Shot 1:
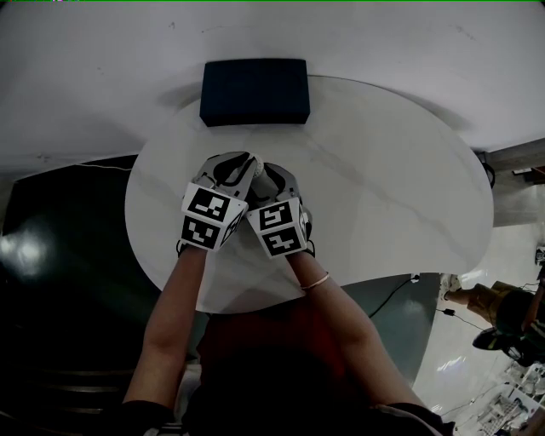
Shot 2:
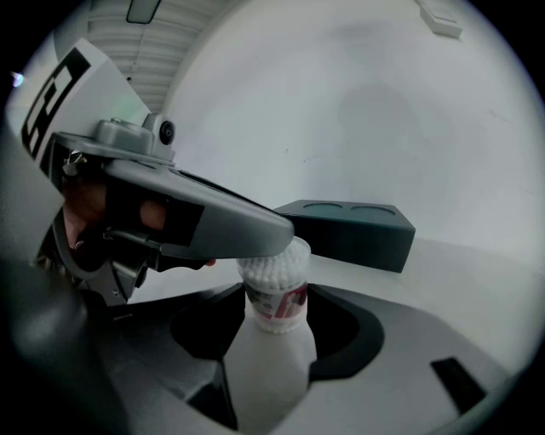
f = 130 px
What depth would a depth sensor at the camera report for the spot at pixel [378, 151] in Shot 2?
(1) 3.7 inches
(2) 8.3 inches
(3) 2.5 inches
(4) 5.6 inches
(2)
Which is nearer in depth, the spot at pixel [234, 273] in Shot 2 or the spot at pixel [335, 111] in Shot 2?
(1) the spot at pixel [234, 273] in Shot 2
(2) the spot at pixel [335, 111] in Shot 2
(1)
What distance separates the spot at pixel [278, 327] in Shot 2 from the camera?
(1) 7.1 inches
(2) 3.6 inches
(2)
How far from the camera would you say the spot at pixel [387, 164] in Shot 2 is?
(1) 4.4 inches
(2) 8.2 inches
(2)
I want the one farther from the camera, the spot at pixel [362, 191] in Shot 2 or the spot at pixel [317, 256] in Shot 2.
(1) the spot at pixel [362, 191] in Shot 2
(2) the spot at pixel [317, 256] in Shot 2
(1)
